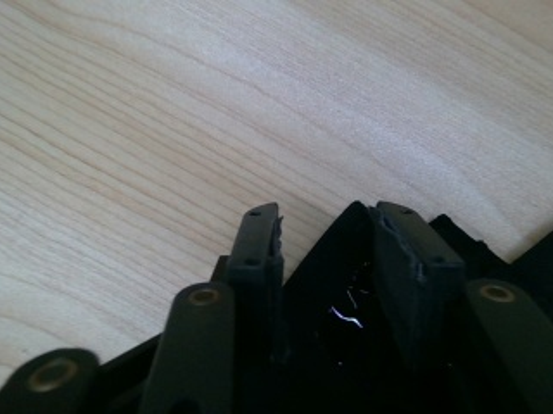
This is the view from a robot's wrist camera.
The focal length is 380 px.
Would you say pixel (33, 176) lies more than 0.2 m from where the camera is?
No.

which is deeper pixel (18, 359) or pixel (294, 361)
Pixel (18, 359).

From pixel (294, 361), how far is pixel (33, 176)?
0.102 m.

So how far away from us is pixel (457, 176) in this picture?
0.116 m.

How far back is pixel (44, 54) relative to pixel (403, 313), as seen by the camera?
0.055 m.

